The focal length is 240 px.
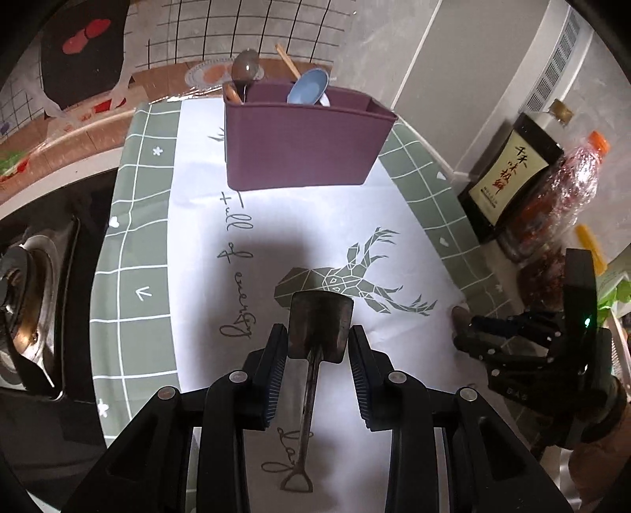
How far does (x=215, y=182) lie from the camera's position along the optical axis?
0.248 meters

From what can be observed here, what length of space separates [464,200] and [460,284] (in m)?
0.152

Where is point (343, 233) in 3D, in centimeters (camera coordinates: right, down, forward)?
(2.9, -3.5, 25.5)

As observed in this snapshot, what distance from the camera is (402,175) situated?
1.093ft

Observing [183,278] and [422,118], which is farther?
[422,118]

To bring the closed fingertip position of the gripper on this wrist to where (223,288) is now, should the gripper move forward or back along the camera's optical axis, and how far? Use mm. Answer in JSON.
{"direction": "forward", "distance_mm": 62}

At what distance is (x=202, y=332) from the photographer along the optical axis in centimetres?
16.8

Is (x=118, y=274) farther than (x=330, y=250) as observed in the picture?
No

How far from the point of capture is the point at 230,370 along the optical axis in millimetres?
159

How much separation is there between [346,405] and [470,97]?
0.410m

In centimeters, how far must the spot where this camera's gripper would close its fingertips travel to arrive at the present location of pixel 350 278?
10.5

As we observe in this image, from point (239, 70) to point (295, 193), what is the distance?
16.2cm

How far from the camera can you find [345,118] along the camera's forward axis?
208 millimetres

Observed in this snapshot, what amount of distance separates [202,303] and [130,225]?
12.2 centimetres

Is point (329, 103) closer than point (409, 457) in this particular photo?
No

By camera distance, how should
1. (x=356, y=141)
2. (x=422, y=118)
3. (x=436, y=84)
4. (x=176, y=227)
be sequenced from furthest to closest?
(x=422, y=118)
(x=436, y=84)
(x=356, y=141)
(x=176, y=227)

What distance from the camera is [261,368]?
0.270 feet

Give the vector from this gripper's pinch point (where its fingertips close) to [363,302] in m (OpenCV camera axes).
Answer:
(0.043, -0.003, 0.087)

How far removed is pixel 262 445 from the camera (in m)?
0.135

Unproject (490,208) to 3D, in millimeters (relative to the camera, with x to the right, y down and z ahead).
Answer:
(253, -84, 279)

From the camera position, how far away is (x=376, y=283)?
0.232 meters

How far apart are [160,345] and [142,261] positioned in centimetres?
8.0

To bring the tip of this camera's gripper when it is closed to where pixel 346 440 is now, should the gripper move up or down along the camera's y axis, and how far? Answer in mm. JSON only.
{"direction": "down", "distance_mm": 97}

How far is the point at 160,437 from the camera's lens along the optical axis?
44 mm

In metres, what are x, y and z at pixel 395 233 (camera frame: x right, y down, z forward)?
(0.094, -0.040, 0.276)

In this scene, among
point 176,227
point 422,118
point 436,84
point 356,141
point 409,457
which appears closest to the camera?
point 409,457

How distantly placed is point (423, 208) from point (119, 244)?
1.226ft
